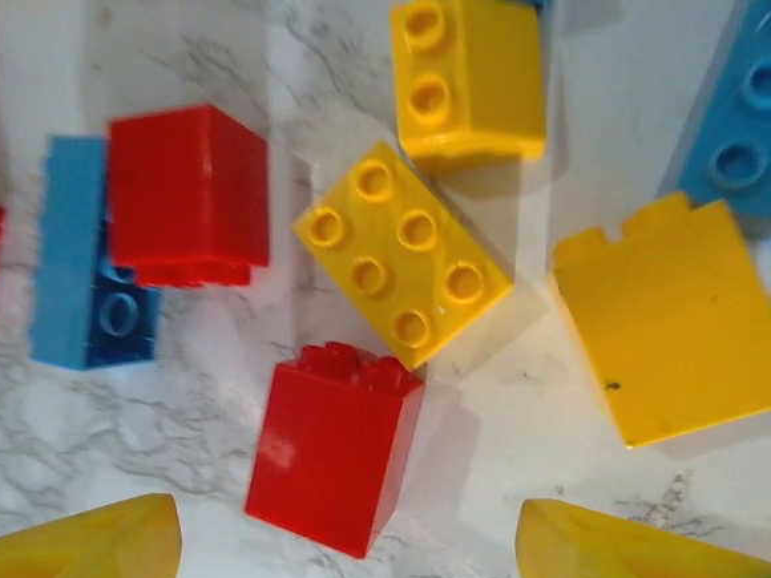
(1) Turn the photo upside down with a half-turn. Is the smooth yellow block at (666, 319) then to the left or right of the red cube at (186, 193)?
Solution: Left.
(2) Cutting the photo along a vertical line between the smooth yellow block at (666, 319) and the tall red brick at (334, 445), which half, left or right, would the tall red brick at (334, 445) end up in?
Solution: Left.
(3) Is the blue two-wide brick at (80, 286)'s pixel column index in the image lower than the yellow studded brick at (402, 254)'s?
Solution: Yes.
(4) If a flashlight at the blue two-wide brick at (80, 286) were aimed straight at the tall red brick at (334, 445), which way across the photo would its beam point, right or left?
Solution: Right.
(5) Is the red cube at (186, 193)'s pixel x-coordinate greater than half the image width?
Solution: No.
